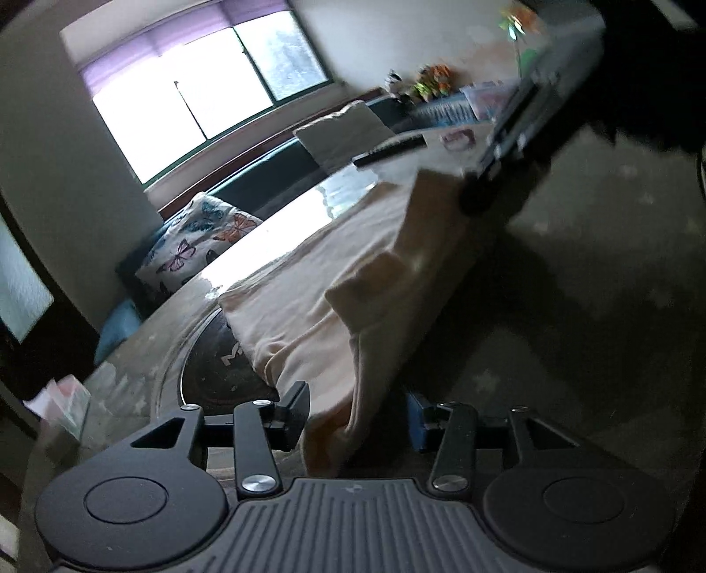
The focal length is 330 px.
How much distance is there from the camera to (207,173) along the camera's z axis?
2234mm

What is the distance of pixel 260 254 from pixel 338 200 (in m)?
0.16

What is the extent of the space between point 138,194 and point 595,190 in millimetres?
2079

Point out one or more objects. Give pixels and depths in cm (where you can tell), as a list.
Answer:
- remote (390, 150): 64.1 cm
- garment (335, 281)

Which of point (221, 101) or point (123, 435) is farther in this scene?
point (221, 101)

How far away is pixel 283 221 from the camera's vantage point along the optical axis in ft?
1.89

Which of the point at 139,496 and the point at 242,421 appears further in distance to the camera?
the point at 242,421

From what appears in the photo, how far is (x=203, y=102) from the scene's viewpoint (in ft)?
7.00

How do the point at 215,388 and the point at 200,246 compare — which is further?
the point at 200,246

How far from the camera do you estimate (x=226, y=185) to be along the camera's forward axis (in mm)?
1719

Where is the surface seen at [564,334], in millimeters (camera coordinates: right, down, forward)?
(122, 14, 165)

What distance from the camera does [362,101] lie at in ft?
6.39

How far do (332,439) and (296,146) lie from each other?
82.07 inches

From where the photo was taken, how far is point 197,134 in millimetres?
2207

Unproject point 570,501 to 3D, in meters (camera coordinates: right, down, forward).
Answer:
(0.042, 0.038, 0.046)

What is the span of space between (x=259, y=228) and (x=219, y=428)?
0.58 metres

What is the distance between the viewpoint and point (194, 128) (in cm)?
217.8

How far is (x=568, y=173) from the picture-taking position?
0.30 meters
